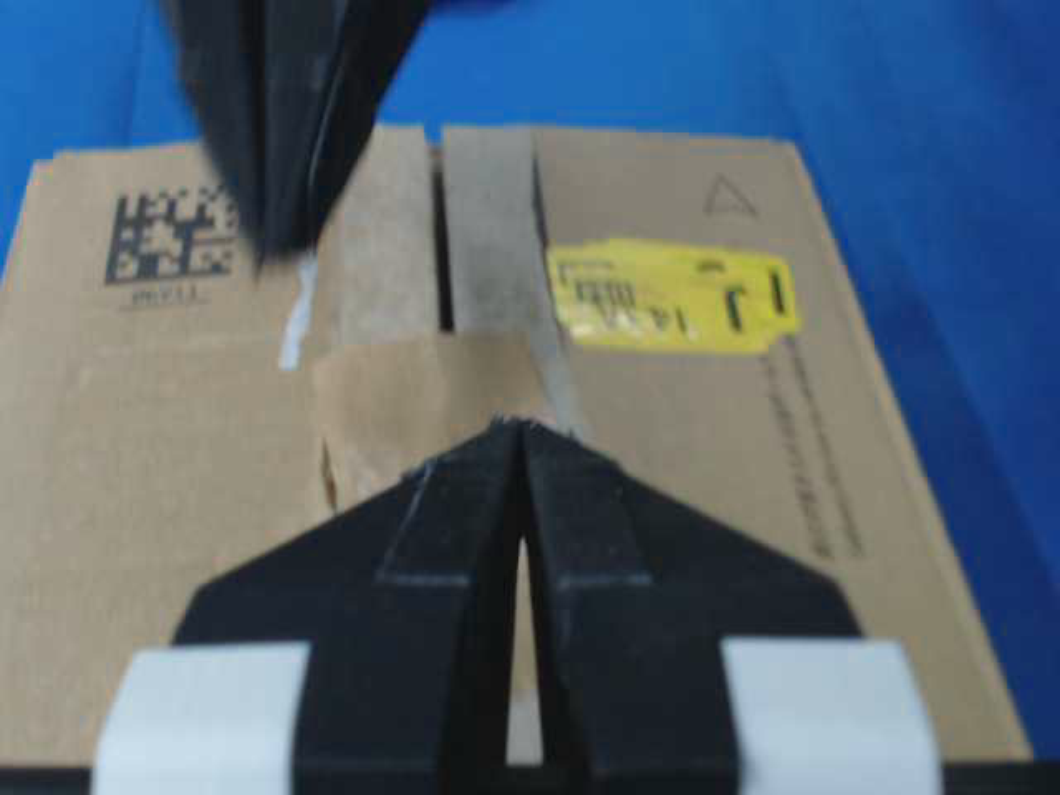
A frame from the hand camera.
- depth at the yellow sticker at x=623, y=293: 259 mm.
- the yellow sticker at x=623, y=293 actual length: 62 mm.
